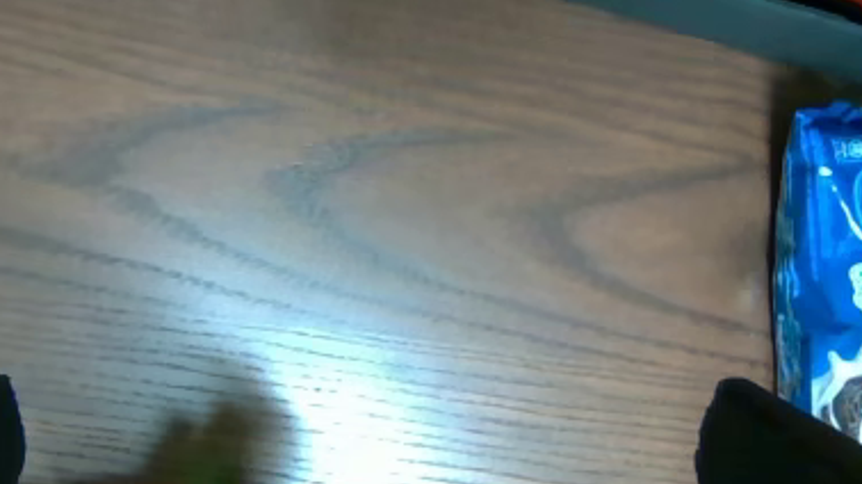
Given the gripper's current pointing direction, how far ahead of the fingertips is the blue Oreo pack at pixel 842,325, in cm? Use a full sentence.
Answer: Depth-wise, along the approach, the blue Oreo pack at pixel 842,325 lies in front of the fingers by 16.6 centimetres.
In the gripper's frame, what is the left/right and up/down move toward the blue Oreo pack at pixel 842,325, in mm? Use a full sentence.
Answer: The sideways and vertical offset from the gripper's axis to the blue Oreo pack at pixel 842,325 is 198 millimetres right and 121 millimetres down.
